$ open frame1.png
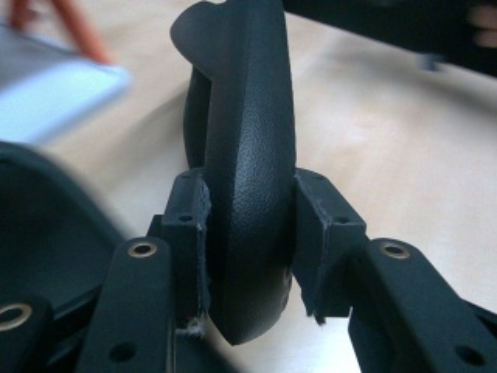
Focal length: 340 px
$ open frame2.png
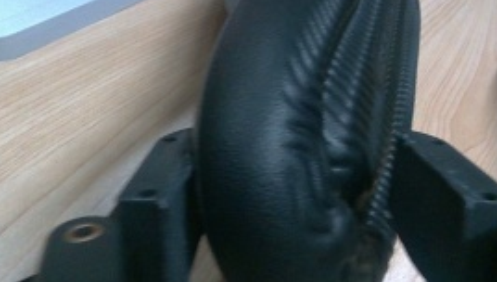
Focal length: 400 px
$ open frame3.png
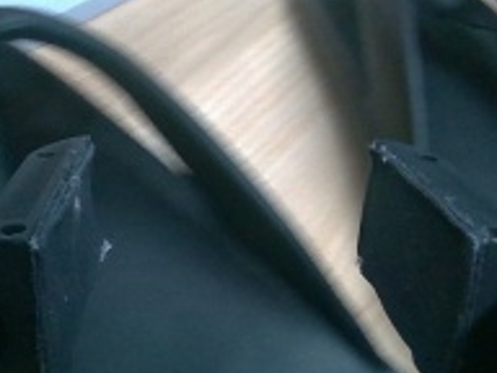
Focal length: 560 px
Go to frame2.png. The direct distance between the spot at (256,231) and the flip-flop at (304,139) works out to 0.020 metres.
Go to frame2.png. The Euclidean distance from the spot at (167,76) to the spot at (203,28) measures 0.045 metres.
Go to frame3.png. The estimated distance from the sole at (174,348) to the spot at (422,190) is 0.084 metres.
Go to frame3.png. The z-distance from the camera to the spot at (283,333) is 0.154 metres.
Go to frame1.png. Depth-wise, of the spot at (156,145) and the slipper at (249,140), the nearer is the slipper at (249,140).
